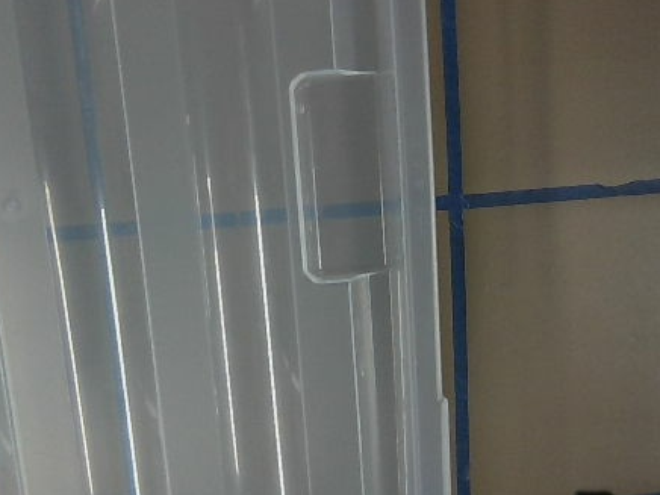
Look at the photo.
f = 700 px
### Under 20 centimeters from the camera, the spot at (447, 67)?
No.

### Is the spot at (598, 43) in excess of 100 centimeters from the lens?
No.

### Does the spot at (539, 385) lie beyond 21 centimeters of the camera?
Yes.

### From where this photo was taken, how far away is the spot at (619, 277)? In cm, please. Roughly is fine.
Approximately 51 centimeters.

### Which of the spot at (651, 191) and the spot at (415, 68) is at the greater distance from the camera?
The spot at (651, 191).

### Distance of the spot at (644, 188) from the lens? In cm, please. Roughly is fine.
Approximately 50 centimeters.

